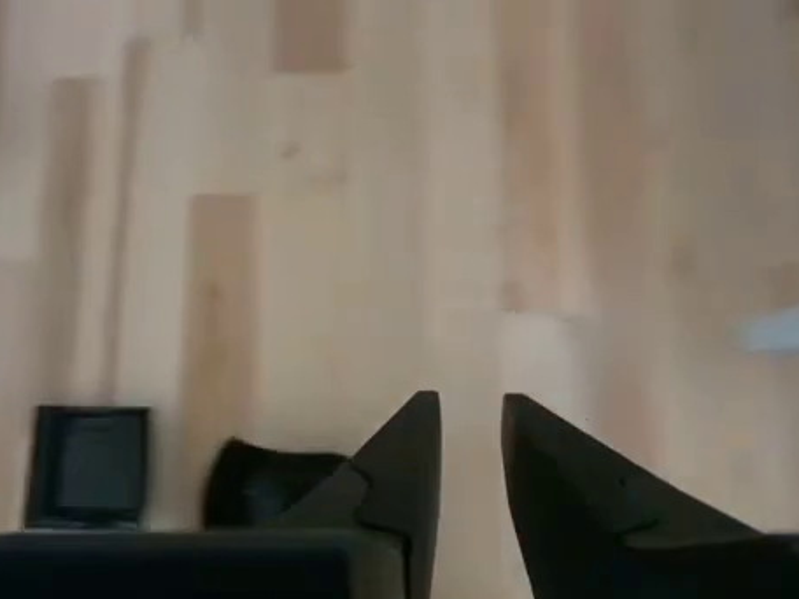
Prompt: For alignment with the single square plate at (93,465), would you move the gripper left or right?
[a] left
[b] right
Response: a

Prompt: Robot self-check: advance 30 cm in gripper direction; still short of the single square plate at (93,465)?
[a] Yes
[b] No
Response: b

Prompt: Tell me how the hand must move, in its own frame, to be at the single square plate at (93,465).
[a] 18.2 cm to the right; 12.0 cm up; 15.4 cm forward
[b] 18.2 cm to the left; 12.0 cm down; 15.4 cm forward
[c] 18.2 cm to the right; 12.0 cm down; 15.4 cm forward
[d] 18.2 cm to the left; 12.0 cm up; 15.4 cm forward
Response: b

